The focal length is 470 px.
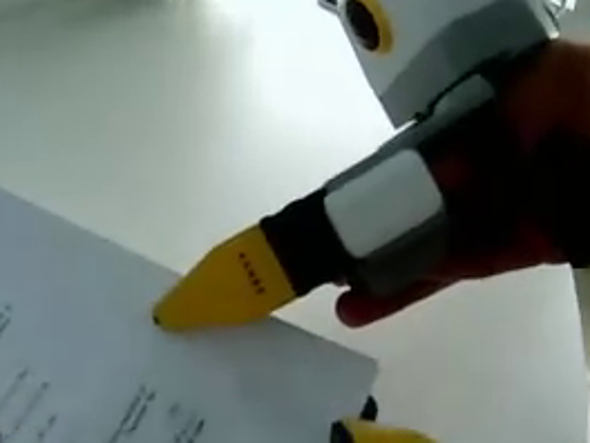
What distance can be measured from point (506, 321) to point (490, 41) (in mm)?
173

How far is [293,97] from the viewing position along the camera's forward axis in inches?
16.50

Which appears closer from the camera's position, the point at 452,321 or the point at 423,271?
the point at 423,271

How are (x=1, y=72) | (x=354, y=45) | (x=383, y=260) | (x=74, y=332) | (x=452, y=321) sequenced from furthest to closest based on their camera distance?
(x=1, y=72) → (x=452, y=321) → (x=354, y=45) → (x=74, y=332) → (x=383, y=260)

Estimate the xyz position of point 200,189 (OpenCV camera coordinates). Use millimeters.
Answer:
(-57, -20, 281)

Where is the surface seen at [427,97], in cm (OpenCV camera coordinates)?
(5.3, -4.6, 17.2)

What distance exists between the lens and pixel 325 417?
0.540ft

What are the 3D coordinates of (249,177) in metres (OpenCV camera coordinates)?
(-0.029, -0.028, 0.304)

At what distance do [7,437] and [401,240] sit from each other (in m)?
0.144

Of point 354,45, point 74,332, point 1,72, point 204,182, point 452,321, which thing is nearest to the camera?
point 74,332

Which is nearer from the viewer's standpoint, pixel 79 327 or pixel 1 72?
pixel 79 327

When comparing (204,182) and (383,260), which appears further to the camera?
(204,182)

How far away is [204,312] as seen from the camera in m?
0.152

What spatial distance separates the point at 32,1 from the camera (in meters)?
0.534

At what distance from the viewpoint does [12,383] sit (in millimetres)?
143

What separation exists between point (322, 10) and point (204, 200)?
599 millimetres

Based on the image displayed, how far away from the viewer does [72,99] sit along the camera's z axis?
1.089 ft

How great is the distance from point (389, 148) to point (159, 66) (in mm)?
340

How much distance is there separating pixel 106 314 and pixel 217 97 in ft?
0.832

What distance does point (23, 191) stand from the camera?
23.9cm

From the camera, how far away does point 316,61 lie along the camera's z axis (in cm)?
51.5

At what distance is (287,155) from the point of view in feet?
1.101

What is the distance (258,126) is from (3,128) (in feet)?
0.630
